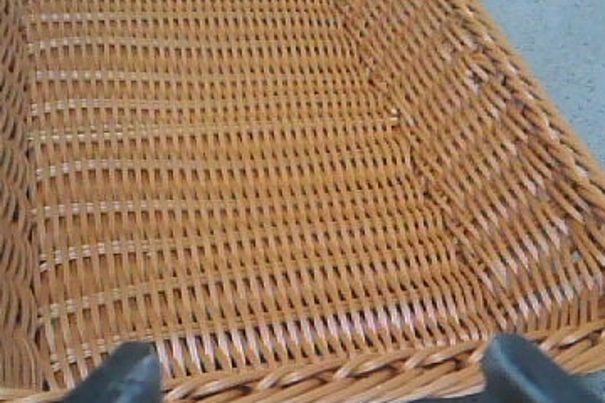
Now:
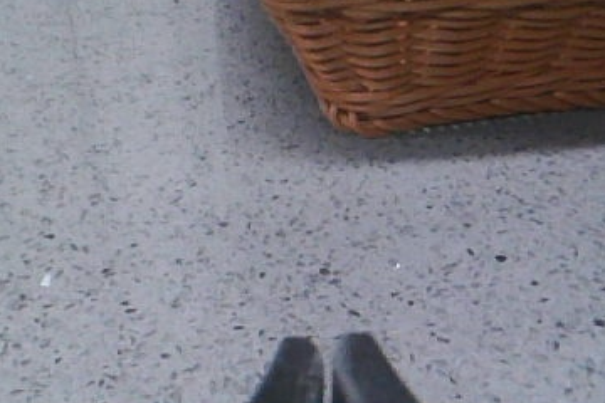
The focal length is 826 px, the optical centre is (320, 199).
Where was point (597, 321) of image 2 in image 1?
out of view
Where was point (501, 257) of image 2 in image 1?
out of view
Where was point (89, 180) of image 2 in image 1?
out of view
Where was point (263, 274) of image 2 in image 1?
out of view
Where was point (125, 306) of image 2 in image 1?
out of view
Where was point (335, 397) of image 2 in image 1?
on the gripper
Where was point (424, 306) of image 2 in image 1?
out of view
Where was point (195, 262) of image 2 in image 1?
out of view
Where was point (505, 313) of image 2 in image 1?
out of view
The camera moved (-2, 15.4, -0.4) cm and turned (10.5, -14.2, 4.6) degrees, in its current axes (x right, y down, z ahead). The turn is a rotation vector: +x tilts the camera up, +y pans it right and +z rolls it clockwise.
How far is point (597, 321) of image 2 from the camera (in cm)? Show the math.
In image 1: out of view, so can't triangulate
Depth ~ 19.4 cm
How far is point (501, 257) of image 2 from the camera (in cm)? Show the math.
In image 1: out of view, so can't triangulate
Depth ~ 21.3 cm
